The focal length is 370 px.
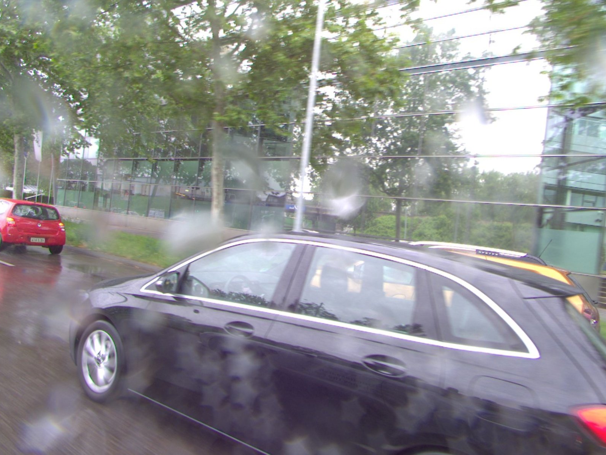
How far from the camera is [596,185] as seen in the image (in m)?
14.1

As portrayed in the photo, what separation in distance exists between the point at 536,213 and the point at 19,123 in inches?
891

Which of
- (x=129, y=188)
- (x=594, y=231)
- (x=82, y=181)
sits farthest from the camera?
(x=82, y=181)

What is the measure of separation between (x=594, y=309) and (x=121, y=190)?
179 ft

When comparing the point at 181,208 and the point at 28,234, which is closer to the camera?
the point at 28,234

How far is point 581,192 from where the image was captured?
46.9 ft

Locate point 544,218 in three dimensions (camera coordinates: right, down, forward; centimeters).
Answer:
(978, -33, 1489)

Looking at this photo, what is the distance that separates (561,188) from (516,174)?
5.66 feet

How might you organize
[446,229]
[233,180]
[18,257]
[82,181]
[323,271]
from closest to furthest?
[323,271] < [18,257] < [446,229] < [82,181] < [233,180]

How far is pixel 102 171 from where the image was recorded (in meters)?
42.3

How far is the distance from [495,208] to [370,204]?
5777 mm

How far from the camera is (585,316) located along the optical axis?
1.71 meters

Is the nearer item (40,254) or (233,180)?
(40,254)

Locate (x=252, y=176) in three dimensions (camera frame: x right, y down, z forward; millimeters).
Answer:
(-3895, -3781, 28951)

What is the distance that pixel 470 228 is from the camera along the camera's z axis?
1643cm

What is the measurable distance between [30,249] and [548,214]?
18043 mm

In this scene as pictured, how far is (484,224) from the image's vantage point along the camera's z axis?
1615 cm

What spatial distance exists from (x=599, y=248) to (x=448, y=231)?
18.2 ft

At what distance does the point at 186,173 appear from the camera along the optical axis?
38.2m

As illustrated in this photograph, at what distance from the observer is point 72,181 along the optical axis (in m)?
35.7

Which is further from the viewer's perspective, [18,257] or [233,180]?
[233,180]

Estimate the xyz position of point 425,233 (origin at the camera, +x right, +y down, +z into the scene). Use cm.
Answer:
(578, 27, 1752)

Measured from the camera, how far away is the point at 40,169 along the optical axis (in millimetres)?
57462
